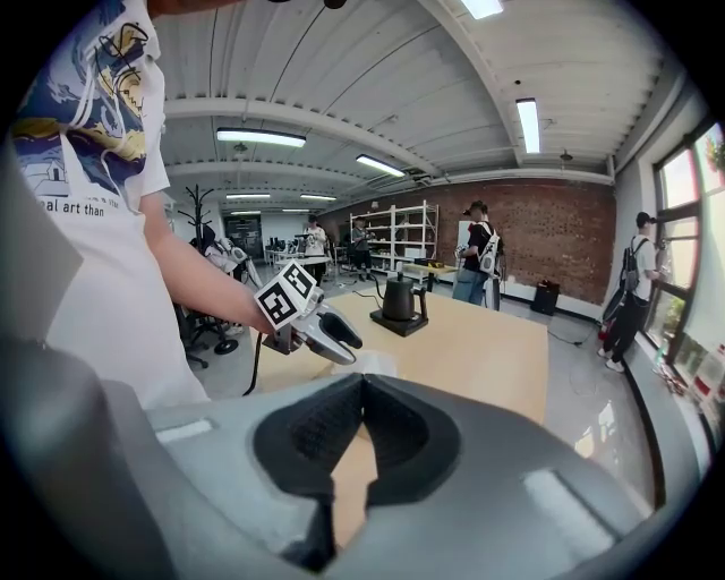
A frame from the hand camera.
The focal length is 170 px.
I need to know: is the point at x=426, y=165 over 750 centimetres from the camera? No
Say which is nearer to the lens: the point at x=321, y=158 or the point at x=370, y=233. Tell me briefly. It looks like the point at x=321, y=158 is nearer.
Any idea how far the point at x=370, y=233 is from the point at x=349, y=176? Tell me briefly. 182 centimetres or so.
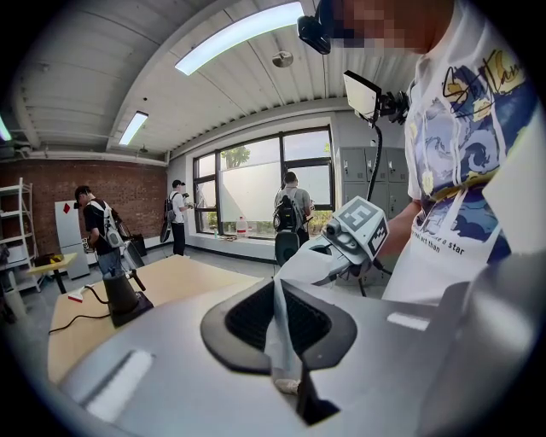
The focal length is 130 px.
I need to know: is the point at x=320, y=210 over 140 centimetres from the camera? Yes
Say which is nearer to the lens: the point at x=241, y=191 or the point at x=310, y=131. Tell me briefly. It looks like the point at x=310, y=131 is nearer.
Any idea how far the point at x=241, y=191 is from the point at x=310, y=131? Tell me briefly. 195 centimetres or so.
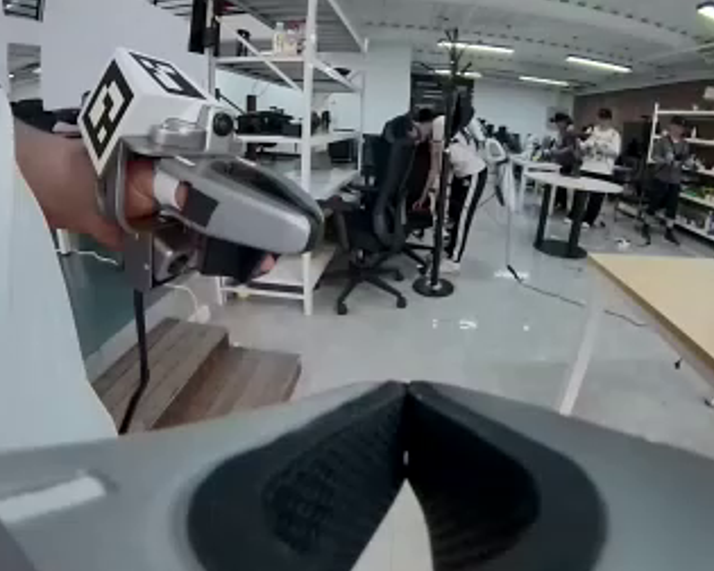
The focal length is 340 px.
I need to know: is the point at x=375, y=28 over 300 centimetres from the camera? Yes
Say which is nearer to the lens: the point at x=660, y=191 or the point at x=191, y=39. Tell me briefly. It looks like the point at x=191, y=39 is nearer.
Any idea how far the point at x=180, y=254 is from the point at x=452, y=84? Tell me briefly. 202 centimetres or so.
